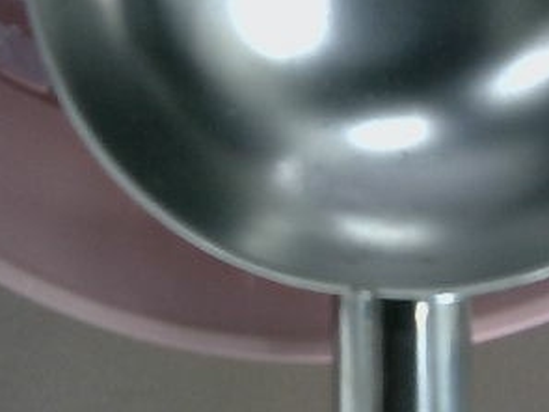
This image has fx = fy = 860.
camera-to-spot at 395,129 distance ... 0.112 metres
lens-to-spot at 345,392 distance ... 0.110 metres
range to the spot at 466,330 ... 0.110 metres
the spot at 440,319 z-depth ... 0.106 metres
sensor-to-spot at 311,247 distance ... 0.110 metres
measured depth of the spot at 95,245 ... 0.153 metres
